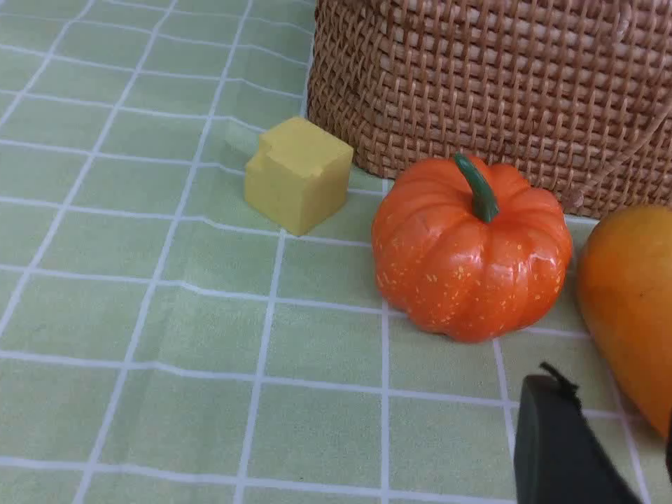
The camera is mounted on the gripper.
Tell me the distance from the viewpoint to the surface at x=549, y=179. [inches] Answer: Close to 12.5 inches.
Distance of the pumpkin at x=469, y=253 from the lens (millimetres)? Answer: 229 millimetres, roughly.
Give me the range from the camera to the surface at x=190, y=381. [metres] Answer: The depth is 0.235 metres.
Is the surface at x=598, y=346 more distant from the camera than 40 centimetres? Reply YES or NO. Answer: NO
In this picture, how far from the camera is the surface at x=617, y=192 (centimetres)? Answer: The surface at x=617, y=192 sits about 31.9 centimetres away.
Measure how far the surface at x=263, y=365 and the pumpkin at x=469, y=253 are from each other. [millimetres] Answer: Close to 89 millimetres.
